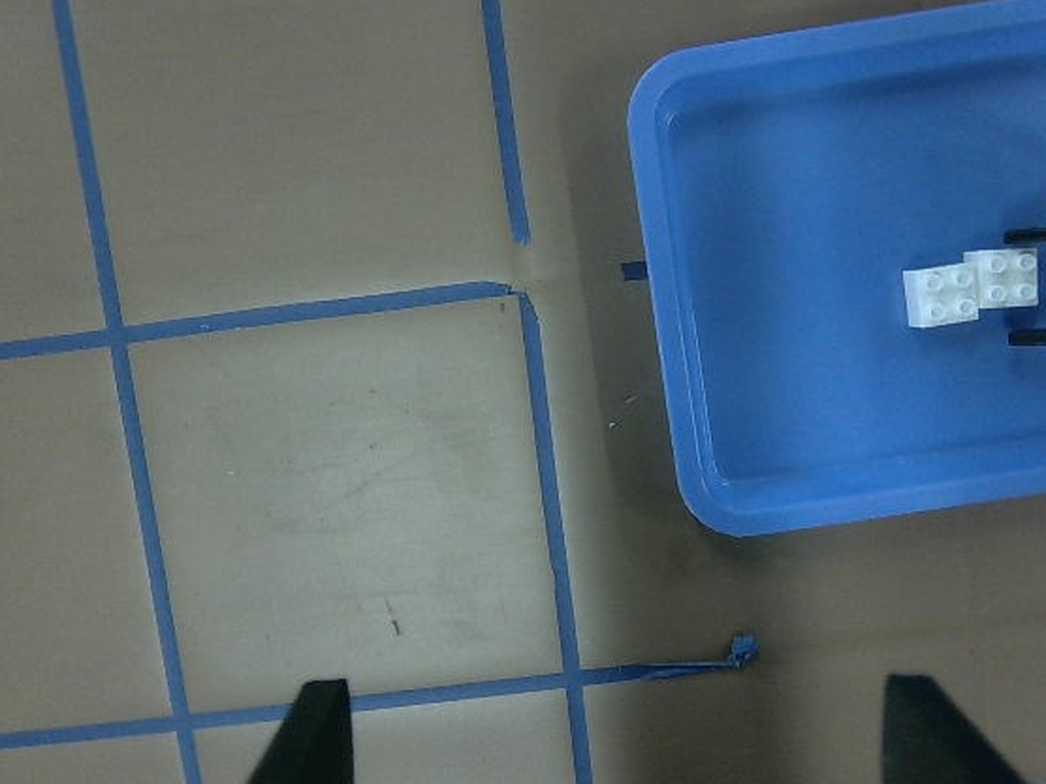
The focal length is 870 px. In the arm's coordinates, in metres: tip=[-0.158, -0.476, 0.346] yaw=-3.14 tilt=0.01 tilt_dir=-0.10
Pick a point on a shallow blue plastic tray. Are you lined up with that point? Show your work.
Shallow blue plastic tray: at (809, 164)
Spot straight below the gripper: (584, 408)
Gap right in the image ≈ 0.127 m
Gap up in the image ≈ 0.140 m
Image right, in the arm's axes = (cos(yaw), sin(yaw)) = (cos(-3.14), sin(-3.14)) = (-1.000, -0.002)
Image up, in the arm's axes = (-sin(yaw), cos(yaw)) = (0.002, -1.000)
Move = gap right × image right + gap up × image up = 0.127 × (-1.000, -0.002) + 0.140 × (0.002, -1.000) = (-0.127, -0.140) m
Target = tip + move = (-0.158, -0.476) + (-0.127, -0.140) = (-0.285, -0.616) m
Distance to move = √((-0.127)² + (-0.140)²) = 0.189 m
Lined up (within 0.02 m)? 0.189 ≥ 0.02, so no
